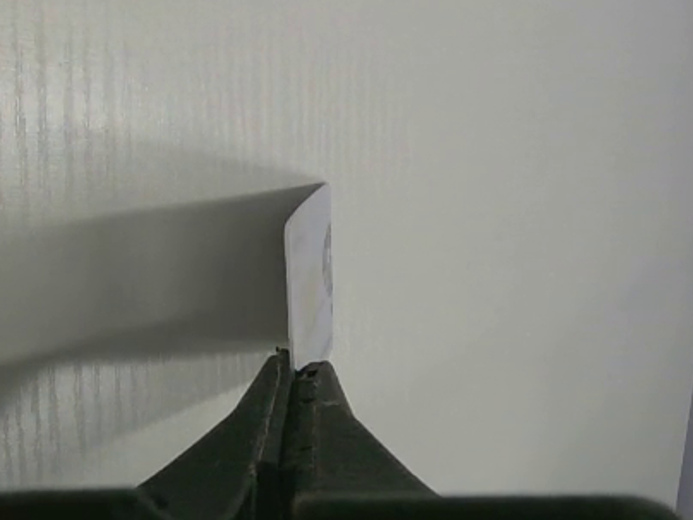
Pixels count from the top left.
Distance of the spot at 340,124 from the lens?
21.0 cm.
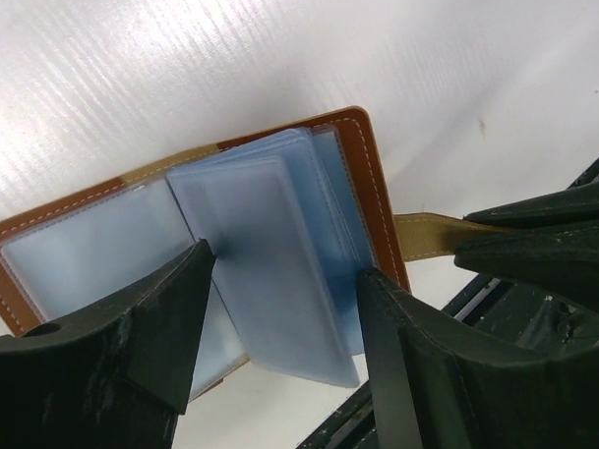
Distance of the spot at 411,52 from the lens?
19.3 cm.
